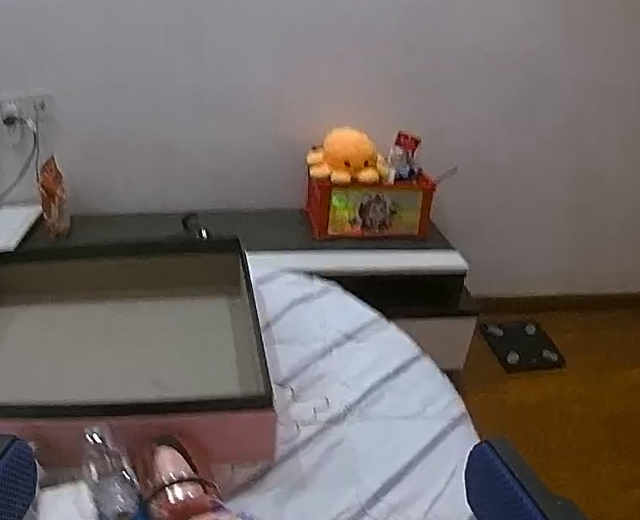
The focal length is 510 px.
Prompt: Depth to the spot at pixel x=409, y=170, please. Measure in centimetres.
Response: 144 cm

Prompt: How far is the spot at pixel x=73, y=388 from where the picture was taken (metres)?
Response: 0.36 m

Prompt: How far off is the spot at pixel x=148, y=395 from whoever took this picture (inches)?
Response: 15 in

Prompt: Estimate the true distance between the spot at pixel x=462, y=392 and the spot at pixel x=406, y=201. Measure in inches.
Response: 23 in

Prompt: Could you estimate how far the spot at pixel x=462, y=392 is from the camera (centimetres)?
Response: 145 cm

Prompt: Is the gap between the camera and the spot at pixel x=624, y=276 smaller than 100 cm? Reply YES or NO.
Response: NO

